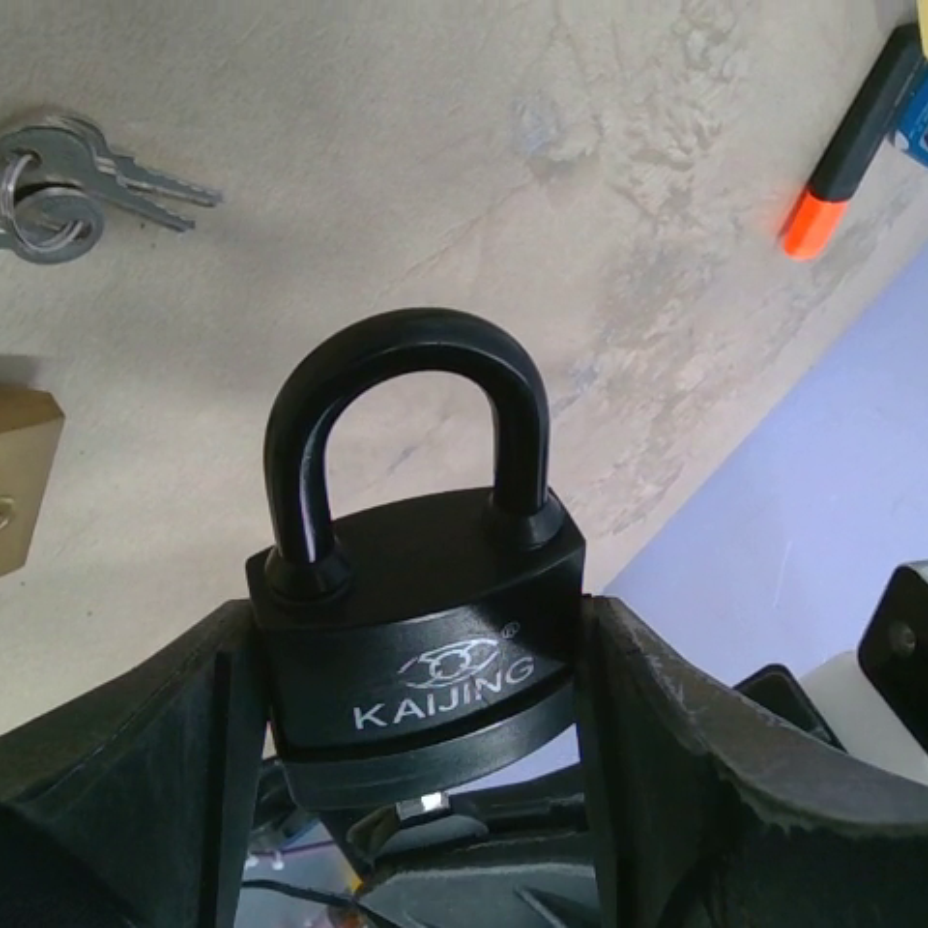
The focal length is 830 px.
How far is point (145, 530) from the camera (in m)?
0.247
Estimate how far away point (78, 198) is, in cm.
15.4
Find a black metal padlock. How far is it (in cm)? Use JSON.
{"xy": [424, 648], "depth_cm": 12.2}
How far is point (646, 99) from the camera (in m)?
0.255
